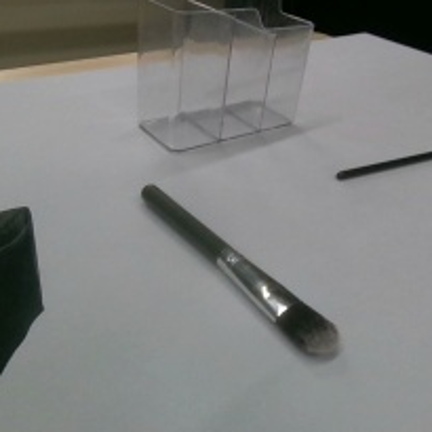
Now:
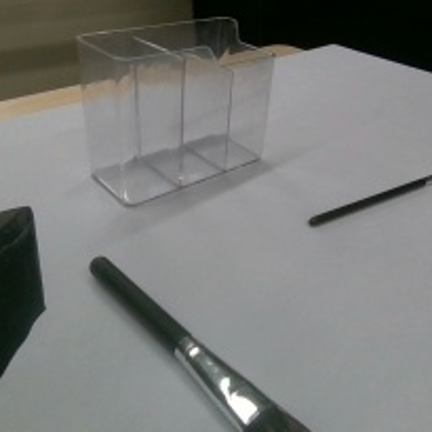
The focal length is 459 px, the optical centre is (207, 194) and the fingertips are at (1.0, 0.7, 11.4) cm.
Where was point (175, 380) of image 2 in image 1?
[217, 287]
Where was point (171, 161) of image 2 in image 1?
[213, 119]
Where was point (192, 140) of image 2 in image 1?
[233, 103]
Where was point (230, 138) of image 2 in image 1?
[266, 104]
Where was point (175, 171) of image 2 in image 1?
[216, 127]
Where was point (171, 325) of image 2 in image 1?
[214, 240]
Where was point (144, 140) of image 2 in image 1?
[191, 94]
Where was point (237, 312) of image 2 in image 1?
[270, 239]
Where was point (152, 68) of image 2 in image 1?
[206, 26]
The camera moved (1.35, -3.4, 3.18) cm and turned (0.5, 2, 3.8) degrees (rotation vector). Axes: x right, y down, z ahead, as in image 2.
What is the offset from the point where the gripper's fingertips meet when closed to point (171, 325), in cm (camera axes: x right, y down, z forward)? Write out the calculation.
In image 1: (214, 240)
Lens distortion: small
Without the rotation = (214, 240) rotated by (-0.5, -2, -3.8) degrees = (201, 244)
Disparity in y = 244 − 325 = -81 px
Pixels from centre = 244 − 194 = 50 px
Depth = (focal length × move down − pixels from centre × move ahead) ÷ disparity = (459 × (-3.4) − 50 × 3.18) ÷ (-81) = (-1560.6 − 159) ÷ (-81) = -1719.6 ÷ (-81) = 21.2 cm
Right of the camera = (x − centre x) × depth ÷ focal length = (171 − 207) × 21.2 ÷ 459 = -1.7 cm
Down from the camera = (y − centre y) × depth ÷ focal length = (325 − 194) × 21.2 ÷ 459 = 6.1 cm
From the fingertips = (right, down, depth) − fingertips = (-1.7, 6.1, 21.2) − (1.0, 0.7, 11.4) = (-2.7, 5.4, 9.8) cm
Would closing now pinch that exact spot? no
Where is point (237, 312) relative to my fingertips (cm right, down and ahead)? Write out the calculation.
In image 1: (270, 239)
Lens distortion: small
Without the rotation = (270, 239) rotated by (-0.5, -2, -3.8) degrees = (257, 239)
Disparity in y = 239 − 312 = -73 px
Pixels from centre = 239 − 194 = 45 px
Depth = (focal length × move down − pixels from centre × move ahead) ÷ disparity = (459 × (-3.4) − 45 × 3.18) ÷ (-73) = (-1560.6 − 143.1) ÷ (-73) = -1703.7 ÷ (-73) = 23.3 cm
Right of the camera = (x − centre x) × depth ÷ focal length = (237 − 207) × 23.3 ÷ 459 = 1.5 cm
Down from the camera = (y − centre y) × depth ÷ focal length = (312 − 194) × 23.3 ÷ 459 = 6.0 cm
From the fingertips = (right, down, depth) − fingertips = (1.5, 6.0, 23.3) − (1.0, 0.7, 11.4) = (0.5, 5.3, 11.9) cm
Would closing now pinch that exact spot? no
